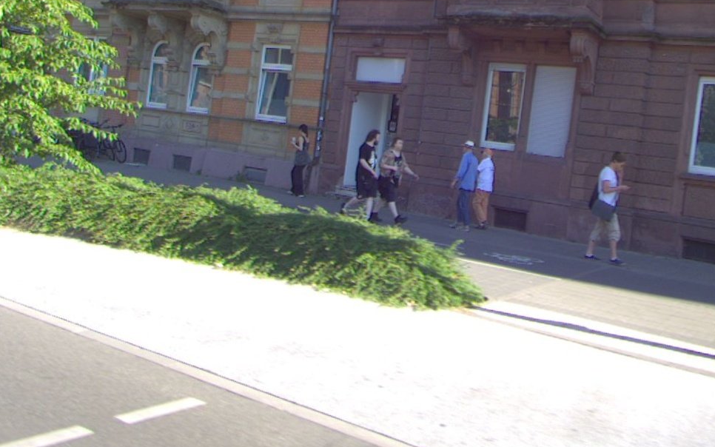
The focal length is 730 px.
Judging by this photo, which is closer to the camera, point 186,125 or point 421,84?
point 421,84

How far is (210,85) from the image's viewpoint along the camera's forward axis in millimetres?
25224

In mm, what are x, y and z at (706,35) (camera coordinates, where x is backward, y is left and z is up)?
(-13585, -6820, 3515)

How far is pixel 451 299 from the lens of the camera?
758 centimetres

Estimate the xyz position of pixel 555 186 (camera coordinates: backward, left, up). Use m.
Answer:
(-15.24, -4.21, 0.75)

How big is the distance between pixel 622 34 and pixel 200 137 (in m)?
12.5

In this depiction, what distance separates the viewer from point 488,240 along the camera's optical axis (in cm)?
1379

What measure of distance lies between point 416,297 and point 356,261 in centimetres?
80

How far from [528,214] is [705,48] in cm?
478

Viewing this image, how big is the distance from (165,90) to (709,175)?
15543 mm

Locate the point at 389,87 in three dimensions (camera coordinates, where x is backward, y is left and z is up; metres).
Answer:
(-17.80, -0.80, 3.22)

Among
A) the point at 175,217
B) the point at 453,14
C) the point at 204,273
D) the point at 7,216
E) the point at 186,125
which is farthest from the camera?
the point at 186,125

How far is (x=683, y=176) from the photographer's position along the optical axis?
45.6 ft

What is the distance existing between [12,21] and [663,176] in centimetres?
1195

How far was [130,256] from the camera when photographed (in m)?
8.60

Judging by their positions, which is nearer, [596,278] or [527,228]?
[596,278]

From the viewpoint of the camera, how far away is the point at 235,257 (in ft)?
28.0

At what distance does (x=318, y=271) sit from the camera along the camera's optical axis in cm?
799

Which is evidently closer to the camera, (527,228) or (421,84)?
(527,228)

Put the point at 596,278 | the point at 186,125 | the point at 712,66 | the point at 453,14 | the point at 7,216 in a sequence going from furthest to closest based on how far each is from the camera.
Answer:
the point at 186,125 > the point at 453,14 > the point at 712,66 > the point at 596,278 > the point at 7,216

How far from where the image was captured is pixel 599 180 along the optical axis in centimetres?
1219

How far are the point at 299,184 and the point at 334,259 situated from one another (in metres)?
9.97

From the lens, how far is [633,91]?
1424 cm
